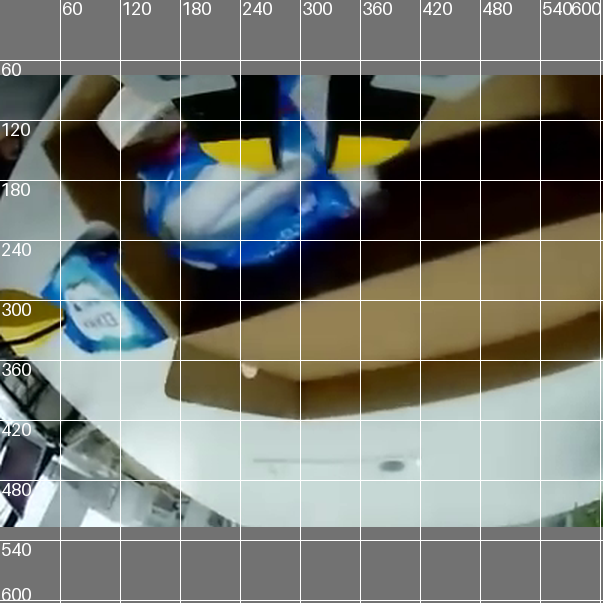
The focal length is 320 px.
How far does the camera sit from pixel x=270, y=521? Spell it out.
Eighty-one centimetres.
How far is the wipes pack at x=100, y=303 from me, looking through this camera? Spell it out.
Twenty-seven centimetres.
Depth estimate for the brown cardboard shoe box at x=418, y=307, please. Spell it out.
Sixteen centimetres.
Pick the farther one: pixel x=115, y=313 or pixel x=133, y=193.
Pixel x=115, y=313.
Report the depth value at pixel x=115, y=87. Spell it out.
Twelve centimetres.
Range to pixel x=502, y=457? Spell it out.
Thirty-six centimetres.
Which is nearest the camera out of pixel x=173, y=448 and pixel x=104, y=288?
Pixel x=104, y=288.
